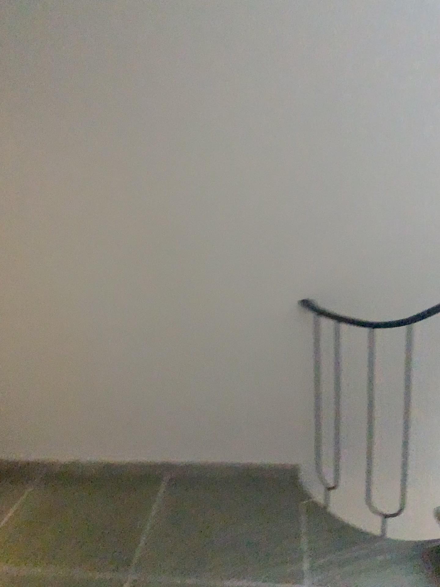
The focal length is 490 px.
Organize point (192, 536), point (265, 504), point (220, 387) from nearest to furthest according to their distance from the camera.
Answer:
point (192, 536)
point (265, 504)
point (220, 387)

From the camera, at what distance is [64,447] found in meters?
2.62

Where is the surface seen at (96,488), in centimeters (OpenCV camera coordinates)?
(-61, 100, 242)

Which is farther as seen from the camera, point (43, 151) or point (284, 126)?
point (43, 151)

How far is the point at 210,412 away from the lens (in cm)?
247

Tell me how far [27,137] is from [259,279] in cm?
127

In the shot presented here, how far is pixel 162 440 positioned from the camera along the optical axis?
2.54 m

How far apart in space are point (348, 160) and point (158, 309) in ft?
3.67

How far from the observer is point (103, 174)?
7.48 ft

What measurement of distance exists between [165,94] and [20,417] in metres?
1.81

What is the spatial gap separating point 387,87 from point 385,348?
1.15m

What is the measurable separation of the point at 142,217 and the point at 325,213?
85 centimetres

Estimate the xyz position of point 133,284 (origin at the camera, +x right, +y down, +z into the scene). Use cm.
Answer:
(-42, -1, 238)

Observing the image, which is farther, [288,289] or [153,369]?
[153,369]

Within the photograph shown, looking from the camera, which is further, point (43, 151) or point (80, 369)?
point (80, 369)

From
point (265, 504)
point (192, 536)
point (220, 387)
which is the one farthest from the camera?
point (220, 387)

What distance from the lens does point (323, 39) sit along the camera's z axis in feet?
6.71

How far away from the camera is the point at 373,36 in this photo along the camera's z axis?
202 centimetres

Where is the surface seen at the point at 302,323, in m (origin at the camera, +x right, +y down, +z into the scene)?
(0.40, 0.17, 2.31)

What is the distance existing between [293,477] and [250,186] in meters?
1.46

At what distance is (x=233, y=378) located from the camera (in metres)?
2.41

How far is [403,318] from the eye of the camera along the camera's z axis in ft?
7.37

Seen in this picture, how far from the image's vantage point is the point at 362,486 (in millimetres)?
2453
